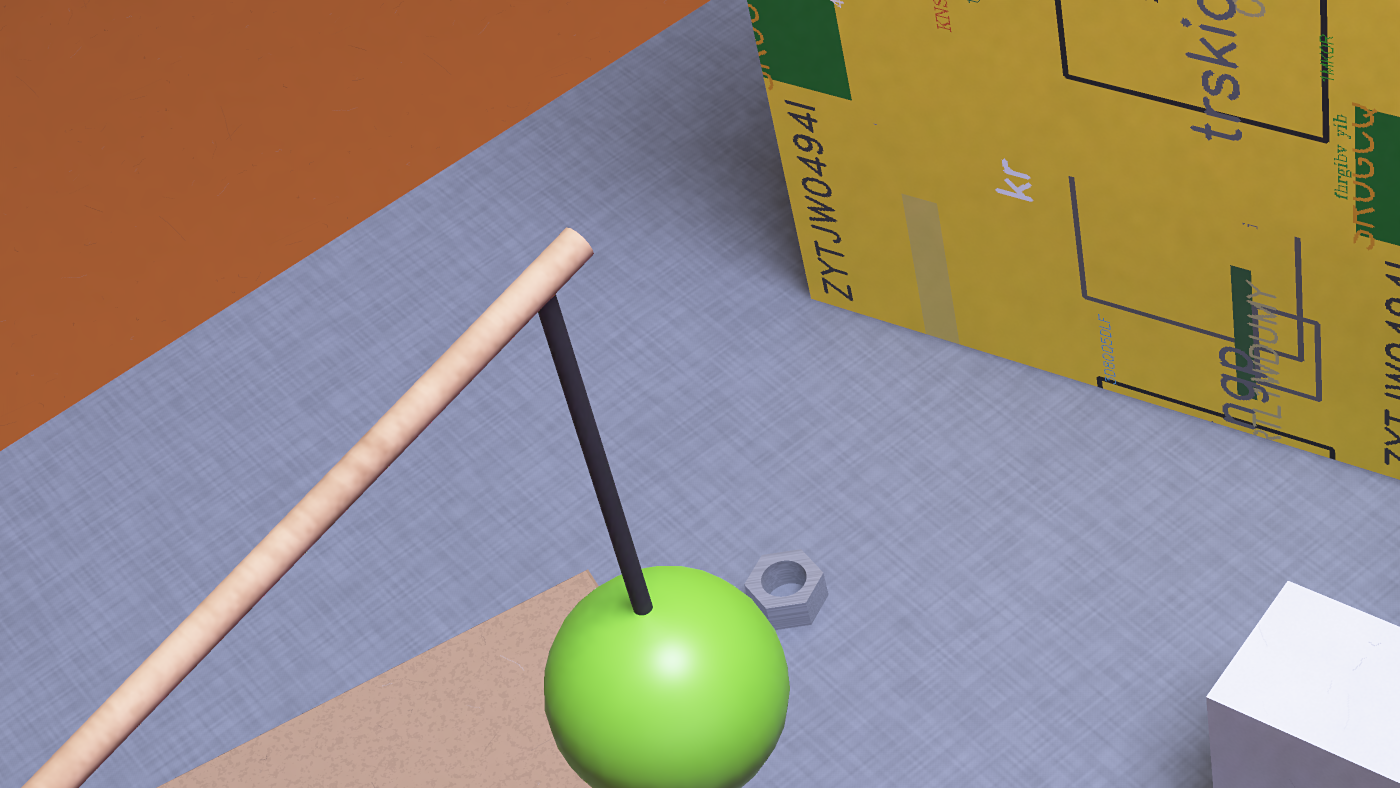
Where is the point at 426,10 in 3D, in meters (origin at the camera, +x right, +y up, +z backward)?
(-0.240, 0.337, -2.388)

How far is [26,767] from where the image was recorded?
0.767 metres

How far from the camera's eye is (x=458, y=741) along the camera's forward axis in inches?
26.46

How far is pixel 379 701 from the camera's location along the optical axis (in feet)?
2.248

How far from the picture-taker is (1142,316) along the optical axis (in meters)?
0.756

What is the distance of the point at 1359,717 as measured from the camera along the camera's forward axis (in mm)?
624

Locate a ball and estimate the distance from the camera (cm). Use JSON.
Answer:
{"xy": [667, 685], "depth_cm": 42.0}

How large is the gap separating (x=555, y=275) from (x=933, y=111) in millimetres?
384

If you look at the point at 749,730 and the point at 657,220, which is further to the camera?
the point at 657,220

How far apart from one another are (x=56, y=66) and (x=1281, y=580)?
6.174 ft

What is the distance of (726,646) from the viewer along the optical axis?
42.4cm

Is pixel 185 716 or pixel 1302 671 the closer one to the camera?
pixel 1302 671

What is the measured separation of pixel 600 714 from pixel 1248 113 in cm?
32.0

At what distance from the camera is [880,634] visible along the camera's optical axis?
2.441ft

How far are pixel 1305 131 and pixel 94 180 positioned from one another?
1.773 meters

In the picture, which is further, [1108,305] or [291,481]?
[291,481]

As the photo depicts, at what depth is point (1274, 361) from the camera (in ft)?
2.427

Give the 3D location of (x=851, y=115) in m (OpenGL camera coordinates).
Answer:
(0.043, 0.078, -0.762)
